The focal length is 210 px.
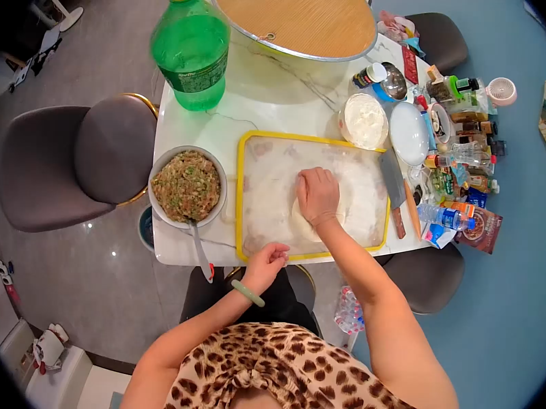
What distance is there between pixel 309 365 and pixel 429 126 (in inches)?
29.78

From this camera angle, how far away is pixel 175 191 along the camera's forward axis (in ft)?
1.085

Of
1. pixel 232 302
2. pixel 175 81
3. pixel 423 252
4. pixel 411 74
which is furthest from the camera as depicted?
pixel 423 252

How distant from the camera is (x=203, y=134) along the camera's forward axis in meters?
0.420

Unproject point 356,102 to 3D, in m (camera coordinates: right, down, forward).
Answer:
(0.191, -0.235, 0.413)

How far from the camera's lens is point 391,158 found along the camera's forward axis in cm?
52.7

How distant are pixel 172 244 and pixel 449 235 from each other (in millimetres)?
912

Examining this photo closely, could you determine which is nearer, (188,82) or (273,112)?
(188,82)

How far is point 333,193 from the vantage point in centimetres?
43.9

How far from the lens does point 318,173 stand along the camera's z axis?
1.417 feet

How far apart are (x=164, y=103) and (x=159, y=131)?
0.069 meters

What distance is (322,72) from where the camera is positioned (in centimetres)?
45.8

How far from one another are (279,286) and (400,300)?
38.3 cm

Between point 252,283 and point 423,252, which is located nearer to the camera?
point 252,283

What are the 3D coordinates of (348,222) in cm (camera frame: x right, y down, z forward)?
(19.8, 4.8, 52.7)

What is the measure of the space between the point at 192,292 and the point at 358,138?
744mm

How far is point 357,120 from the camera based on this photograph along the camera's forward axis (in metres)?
0.426

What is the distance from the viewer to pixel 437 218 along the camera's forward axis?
52.6cm

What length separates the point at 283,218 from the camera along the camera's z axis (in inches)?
18.84

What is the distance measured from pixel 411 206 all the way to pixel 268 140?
0.512 m

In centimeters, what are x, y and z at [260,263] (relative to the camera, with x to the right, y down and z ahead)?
(-2.3, 11.0, 38.0)

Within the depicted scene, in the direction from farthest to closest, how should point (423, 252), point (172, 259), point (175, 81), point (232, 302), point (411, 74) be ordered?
1. point (423, 252)
2. point (411, 74)
3. point (172, 259)
4. point (232, 302)
5. point (175, 81)
